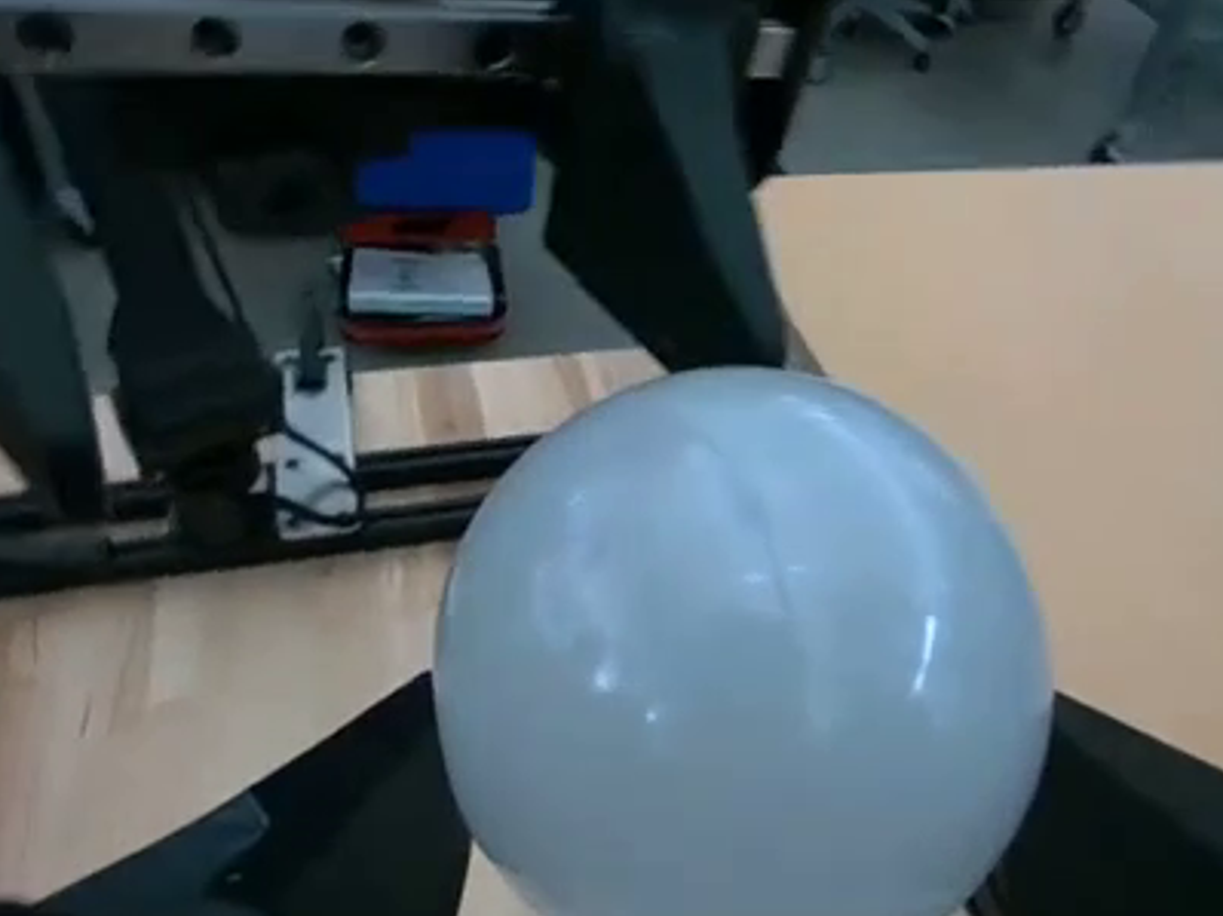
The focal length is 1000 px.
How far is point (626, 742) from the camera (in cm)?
7.8
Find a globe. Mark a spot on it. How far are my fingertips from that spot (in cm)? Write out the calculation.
Where the fingertips would meet: pixel (735, 704), depth ~ 10.9 cm
Globe: pixel (746, 684), depth ~ 7.8 cm
Forward = object depth - fingertip depth = 7.8 - 10.9 = -3.1 cm
Right of the fingertips ~ -0.2 cm
Down from the fingertips ~ -0.7 cm
Total distance = sqrt(forward**2 + right**2 + down**2) = sqrt((-3.1)**2 + (-0.2)**2 + (-0.7)**2) = 3.2 cm
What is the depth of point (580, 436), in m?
0.091
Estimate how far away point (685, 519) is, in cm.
8.2
